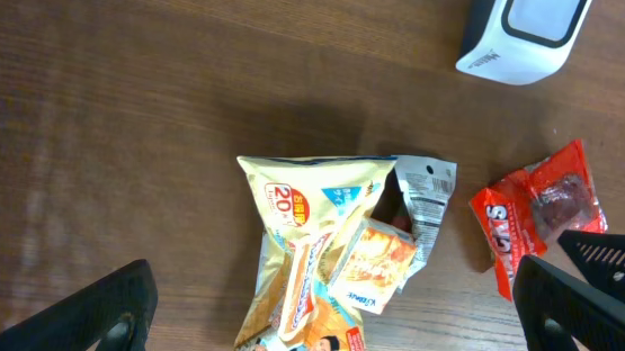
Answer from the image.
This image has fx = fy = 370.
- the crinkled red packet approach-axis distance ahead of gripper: 22.0 cm
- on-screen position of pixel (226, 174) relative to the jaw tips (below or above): above
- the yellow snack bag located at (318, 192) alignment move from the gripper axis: 1.5 cm left and 8.4 cm down
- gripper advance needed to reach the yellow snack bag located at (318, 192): 17.1 cm
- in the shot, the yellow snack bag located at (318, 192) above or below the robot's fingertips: above
